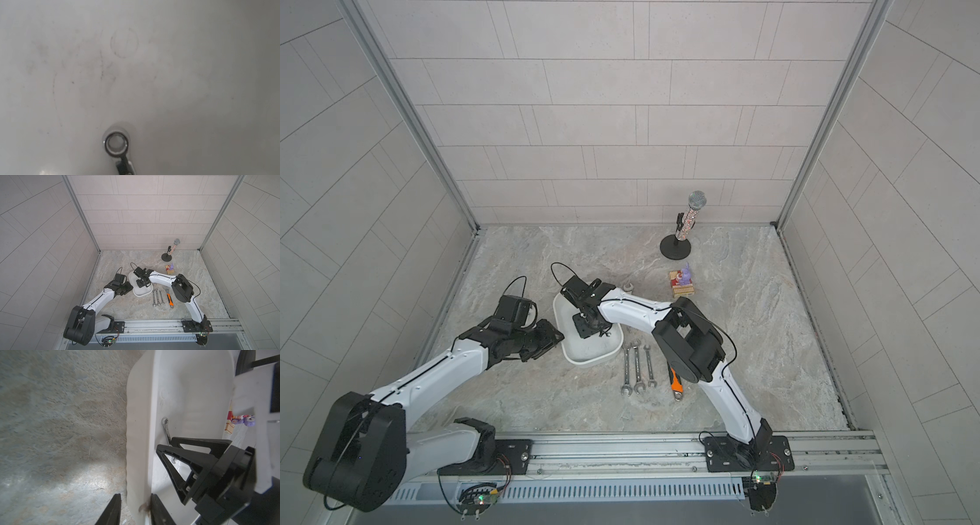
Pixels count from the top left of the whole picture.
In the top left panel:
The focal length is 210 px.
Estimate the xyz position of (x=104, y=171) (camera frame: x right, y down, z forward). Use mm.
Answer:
(-18, 39, 97)

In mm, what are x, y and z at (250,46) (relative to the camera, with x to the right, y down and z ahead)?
(47, -16, 99)

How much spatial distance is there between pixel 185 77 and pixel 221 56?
0.02 meters

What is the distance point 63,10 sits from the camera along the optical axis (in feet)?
0.29

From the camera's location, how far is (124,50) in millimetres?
93

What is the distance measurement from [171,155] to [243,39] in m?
0.06

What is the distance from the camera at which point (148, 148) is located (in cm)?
10.1

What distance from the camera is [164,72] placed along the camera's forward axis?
9.8cm

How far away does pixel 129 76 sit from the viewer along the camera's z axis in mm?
95

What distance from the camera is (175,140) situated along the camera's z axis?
102mm

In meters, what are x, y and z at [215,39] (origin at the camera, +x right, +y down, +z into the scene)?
(0.032, -0.019, 0.098)

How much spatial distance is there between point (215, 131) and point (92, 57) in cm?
6.6

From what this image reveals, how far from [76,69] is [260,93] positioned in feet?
0.27

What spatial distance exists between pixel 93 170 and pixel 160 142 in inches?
1.40

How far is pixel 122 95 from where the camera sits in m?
0.10

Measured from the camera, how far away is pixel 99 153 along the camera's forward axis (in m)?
0.10

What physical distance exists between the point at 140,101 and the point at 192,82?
0.03 m

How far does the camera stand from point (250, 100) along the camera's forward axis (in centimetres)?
10.2
